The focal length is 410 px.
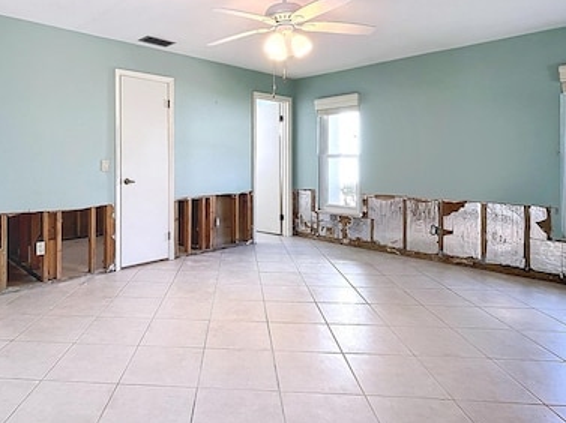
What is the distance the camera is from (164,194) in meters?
4.61

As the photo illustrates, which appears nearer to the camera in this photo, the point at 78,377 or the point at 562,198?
the point at 78,377

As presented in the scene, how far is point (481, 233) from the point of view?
505cm

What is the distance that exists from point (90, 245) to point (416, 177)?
388cm

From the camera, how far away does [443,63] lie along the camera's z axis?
5038 millimetres

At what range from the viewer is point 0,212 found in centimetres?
326

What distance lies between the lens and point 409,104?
17.6 feet

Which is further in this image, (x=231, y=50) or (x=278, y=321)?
(x=231, y=50)

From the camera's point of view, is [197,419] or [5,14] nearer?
[197,419]

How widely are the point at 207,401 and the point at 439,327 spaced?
1.85 m

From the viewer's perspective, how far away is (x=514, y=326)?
134 inches

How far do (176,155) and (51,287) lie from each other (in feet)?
6.35

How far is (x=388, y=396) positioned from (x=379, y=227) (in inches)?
142

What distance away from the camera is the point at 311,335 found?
9.84 feet

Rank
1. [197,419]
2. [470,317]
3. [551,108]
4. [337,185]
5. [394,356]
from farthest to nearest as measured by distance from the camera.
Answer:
[337,185], [551,108], [470,317], [394,356], [197,419]

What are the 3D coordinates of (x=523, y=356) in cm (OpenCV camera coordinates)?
(138, 82, 291)

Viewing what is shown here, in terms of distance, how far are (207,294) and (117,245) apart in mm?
1236

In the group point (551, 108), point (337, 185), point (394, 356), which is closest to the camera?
point (394, 356)

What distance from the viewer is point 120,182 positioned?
4136 millimetres

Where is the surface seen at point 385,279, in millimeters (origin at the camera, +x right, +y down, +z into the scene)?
(950, 632, 4483)

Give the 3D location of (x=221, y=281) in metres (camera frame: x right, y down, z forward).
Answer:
(-0.63, 0.66, 4.12)

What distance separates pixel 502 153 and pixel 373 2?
2.42m

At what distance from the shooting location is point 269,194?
6.75 m
